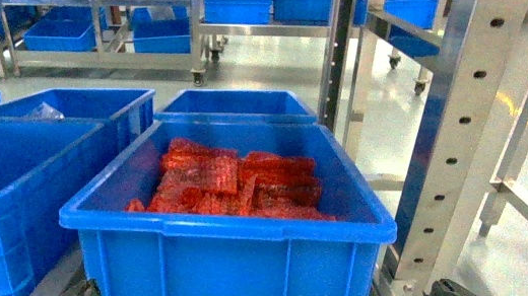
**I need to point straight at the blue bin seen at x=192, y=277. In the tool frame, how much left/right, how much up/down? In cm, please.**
left 4.8 cm, down 22.8 cm

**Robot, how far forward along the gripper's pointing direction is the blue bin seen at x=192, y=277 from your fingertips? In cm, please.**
roughly 26.7 cm

